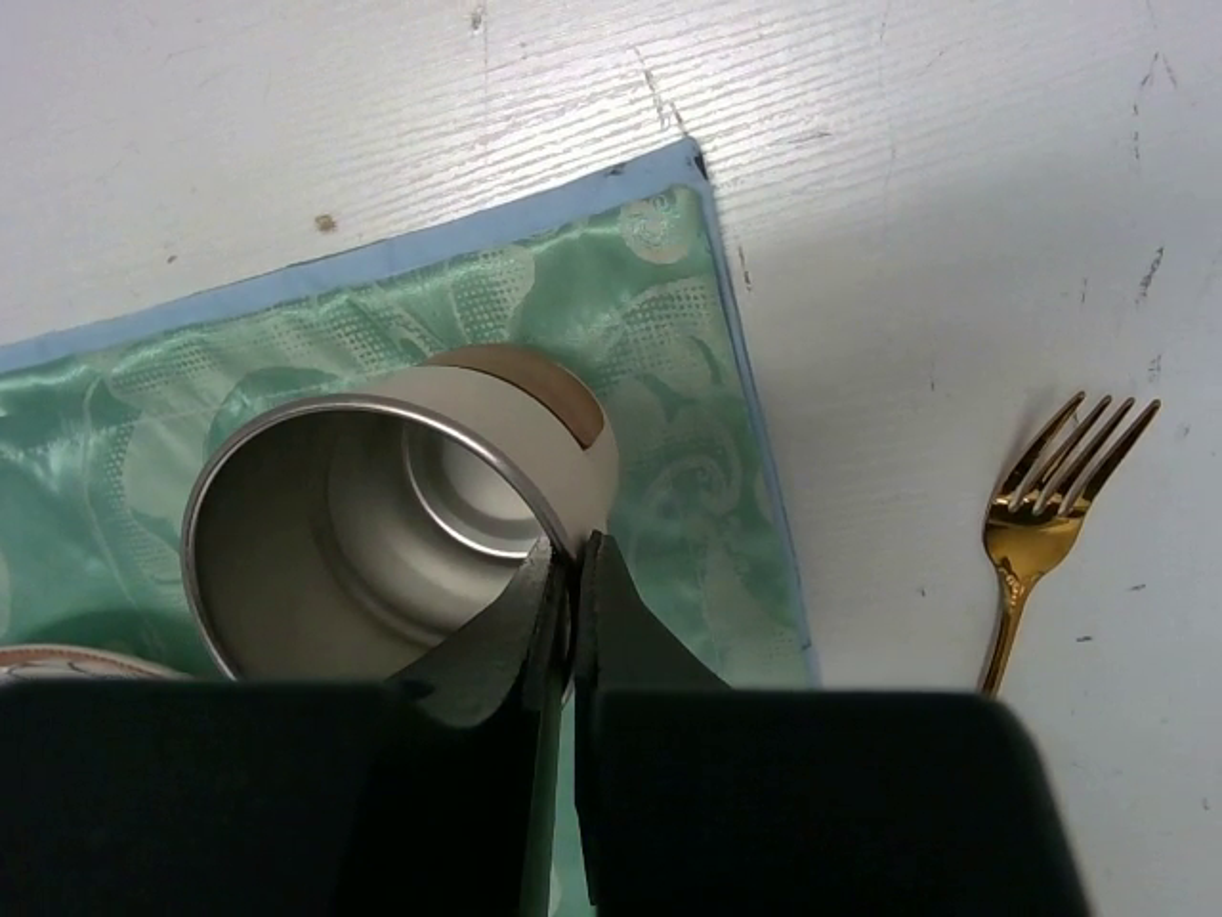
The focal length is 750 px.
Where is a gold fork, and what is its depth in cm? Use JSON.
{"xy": [1041, 501], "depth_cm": 21.8}
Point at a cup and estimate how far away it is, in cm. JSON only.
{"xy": [358, 524], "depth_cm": 18.8}
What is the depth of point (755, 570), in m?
0.238
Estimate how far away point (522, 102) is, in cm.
20.8
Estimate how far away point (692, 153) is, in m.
0.204
